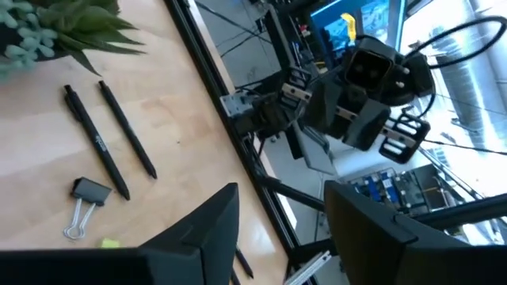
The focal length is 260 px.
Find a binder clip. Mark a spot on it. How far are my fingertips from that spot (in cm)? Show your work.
Where the fingertips would meet: pixel (279, 190), depth ~ 11.0 cm
Binder clip: pixel (89, 191), depth ~ 25.1 cm
Ahead = object depth - fingertip depth = 25.1 - 11.0 = 14.1 cm
Right of the fingertips ~ -17.4 cm
Down from the fingertips ~ 2.6 cm
Distance = sqrt(ahead**2 + right**2 + down**2) = sqrt(14.1**2 + (-17.4)**2 + 2.6**2) = 22.5 cm
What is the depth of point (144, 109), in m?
0.38
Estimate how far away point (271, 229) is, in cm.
61.7
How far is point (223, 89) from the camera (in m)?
0.63
